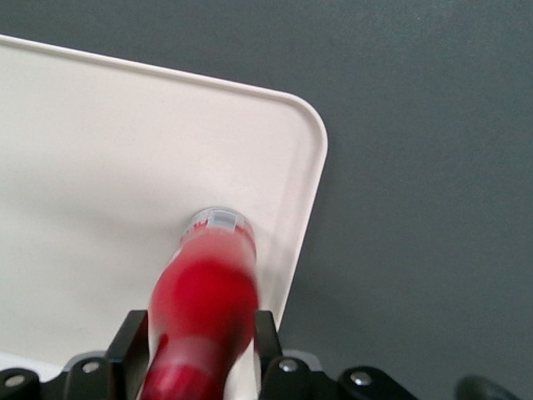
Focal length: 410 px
Sideways adjustment for the tray near column 37, row 182? Use inches. Format: JSON Count left as positive. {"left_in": 4.7}
How far sideways, vertically and forward or back is the bottle near column 205, row 297 from the tool tip? Use inches. Format: JSON Use signs: + is left and up and forward. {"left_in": -0.2, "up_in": 0.7, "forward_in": -0.3}
Looking at the wrist camera feed, what's the up/down separation between the tray near column 37, row 182 and the gripper's pointing line? Use inches. Format: JSON Count up as positive. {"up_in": 1.7}
How far must the end effector move forward until its tips are level with the tray near column 37, row 182? Use inches. Format: JSON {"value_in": 5.4}
